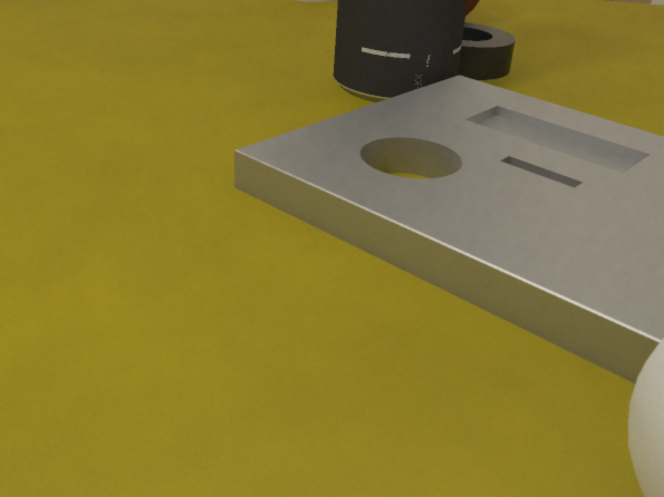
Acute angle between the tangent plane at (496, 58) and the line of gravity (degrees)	0
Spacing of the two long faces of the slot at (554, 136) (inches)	1.1
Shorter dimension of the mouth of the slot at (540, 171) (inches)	0.3
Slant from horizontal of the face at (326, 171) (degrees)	0
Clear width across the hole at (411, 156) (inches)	1.5
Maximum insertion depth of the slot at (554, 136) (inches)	0.2
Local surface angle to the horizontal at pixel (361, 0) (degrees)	90
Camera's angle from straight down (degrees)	60
